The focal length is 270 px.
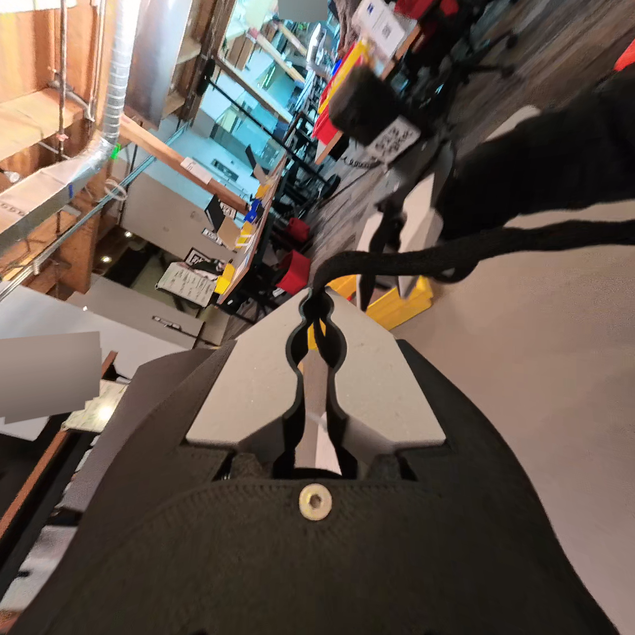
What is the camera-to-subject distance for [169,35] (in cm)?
315.3

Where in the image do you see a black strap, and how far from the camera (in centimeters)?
(405, 263), 11.8 centimeters

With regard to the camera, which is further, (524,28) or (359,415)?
(524,28)

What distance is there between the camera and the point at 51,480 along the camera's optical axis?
1.162 meters

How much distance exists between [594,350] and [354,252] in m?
0.359

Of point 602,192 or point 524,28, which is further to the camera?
point 524,28

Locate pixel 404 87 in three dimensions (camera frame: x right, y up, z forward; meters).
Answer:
(1.027, 2.705, 3.129)

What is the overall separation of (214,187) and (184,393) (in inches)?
196.06

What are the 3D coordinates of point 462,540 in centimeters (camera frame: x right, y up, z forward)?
(2.4, -3.7, 4.4)

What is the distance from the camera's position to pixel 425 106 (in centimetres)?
227.5

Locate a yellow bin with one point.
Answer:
(402, 306)

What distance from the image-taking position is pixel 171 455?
6.0 centimetres

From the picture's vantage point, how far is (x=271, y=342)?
95mm

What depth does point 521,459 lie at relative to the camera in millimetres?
315

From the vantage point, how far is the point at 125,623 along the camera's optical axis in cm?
3.7

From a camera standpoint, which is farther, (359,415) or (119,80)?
(119,80)

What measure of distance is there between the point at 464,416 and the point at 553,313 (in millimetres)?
398

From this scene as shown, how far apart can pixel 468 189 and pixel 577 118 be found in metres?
0.097

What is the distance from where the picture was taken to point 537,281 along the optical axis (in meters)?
0.387
